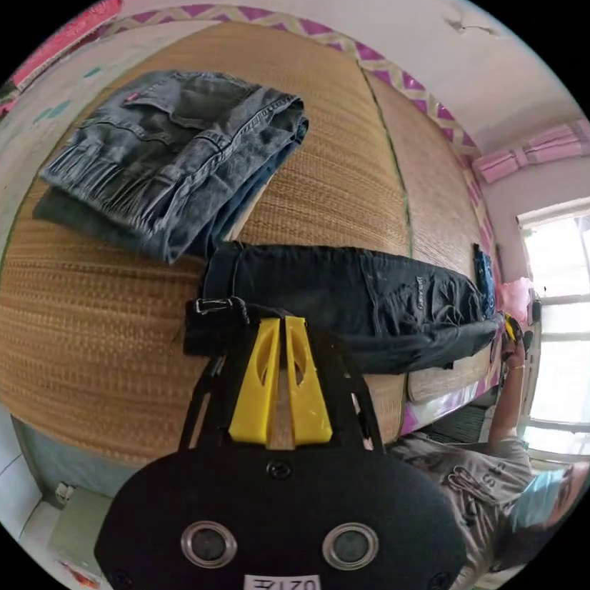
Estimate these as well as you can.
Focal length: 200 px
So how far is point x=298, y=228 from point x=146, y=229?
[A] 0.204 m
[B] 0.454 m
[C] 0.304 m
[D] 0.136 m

[C] 0.304 m

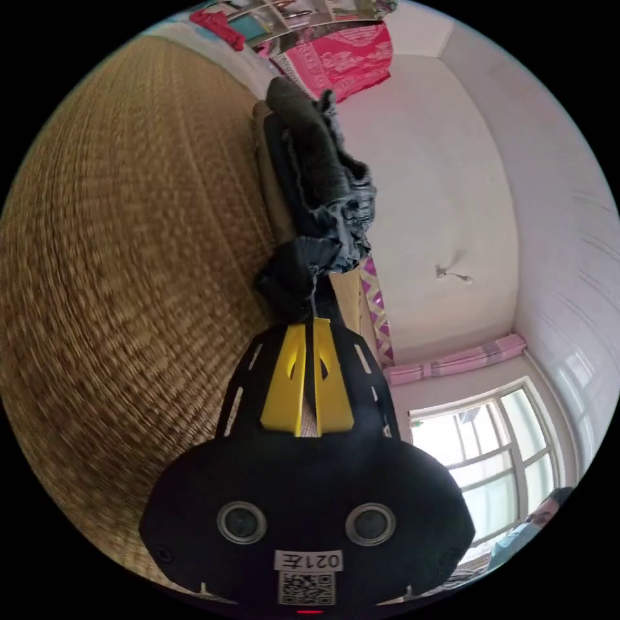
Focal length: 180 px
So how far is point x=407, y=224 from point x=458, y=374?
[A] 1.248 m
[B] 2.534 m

[B] 2.534 m

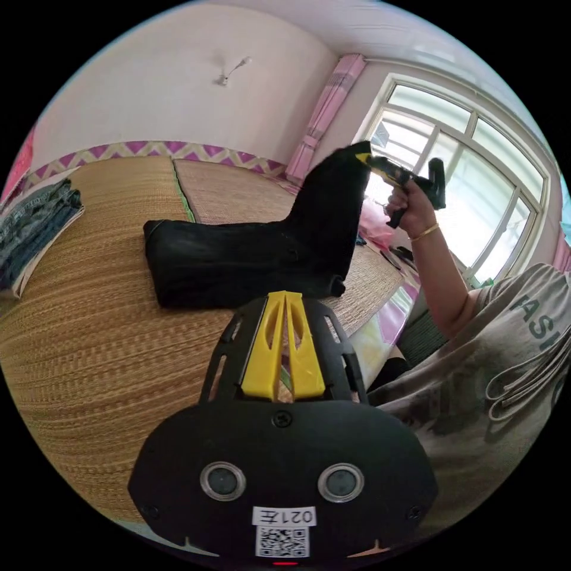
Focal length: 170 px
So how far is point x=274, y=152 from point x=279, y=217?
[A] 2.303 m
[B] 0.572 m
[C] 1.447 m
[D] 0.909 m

[A] 2.303 m

